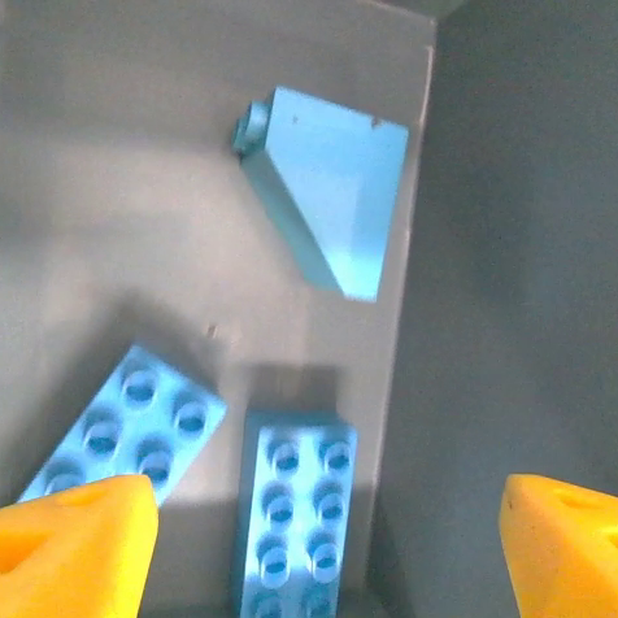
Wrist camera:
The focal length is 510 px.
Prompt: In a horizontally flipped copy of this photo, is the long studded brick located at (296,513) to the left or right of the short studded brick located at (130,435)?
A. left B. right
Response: A

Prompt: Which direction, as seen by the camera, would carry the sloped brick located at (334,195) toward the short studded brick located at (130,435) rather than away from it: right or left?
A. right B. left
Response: B

